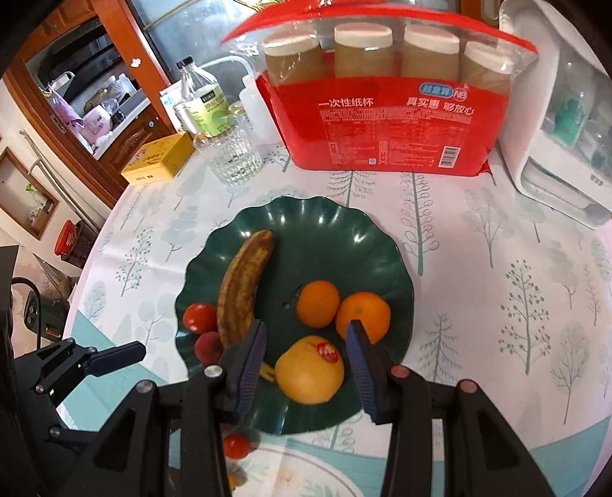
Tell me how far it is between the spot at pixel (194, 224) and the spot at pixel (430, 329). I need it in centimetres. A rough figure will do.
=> 33cm
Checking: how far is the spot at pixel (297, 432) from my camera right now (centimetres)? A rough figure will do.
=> 15cm
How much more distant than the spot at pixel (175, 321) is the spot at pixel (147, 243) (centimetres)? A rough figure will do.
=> 8cm
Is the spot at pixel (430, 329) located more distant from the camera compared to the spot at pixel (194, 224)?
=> no
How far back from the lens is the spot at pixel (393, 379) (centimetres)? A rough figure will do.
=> 7cm
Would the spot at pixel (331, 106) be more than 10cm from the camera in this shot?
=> yes
